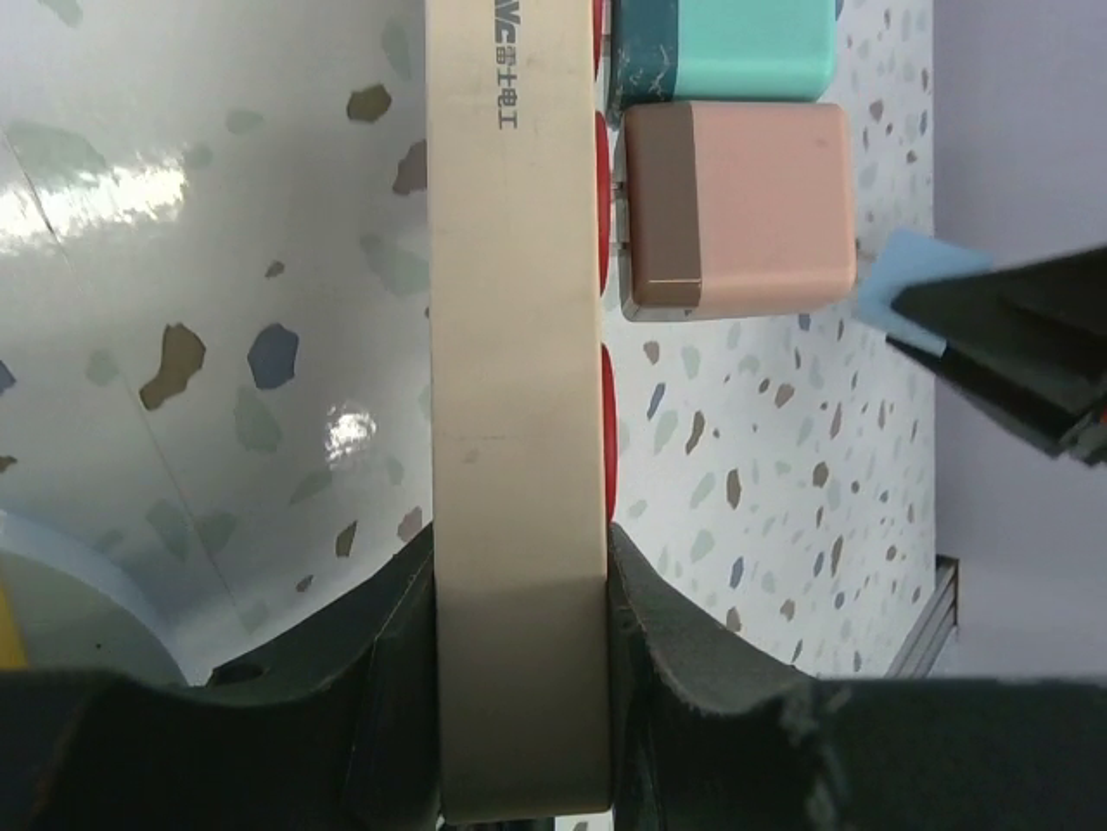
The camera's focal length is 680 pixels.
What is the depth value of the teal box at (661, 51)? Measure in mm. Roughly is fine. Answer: Roughly 128 millimetres
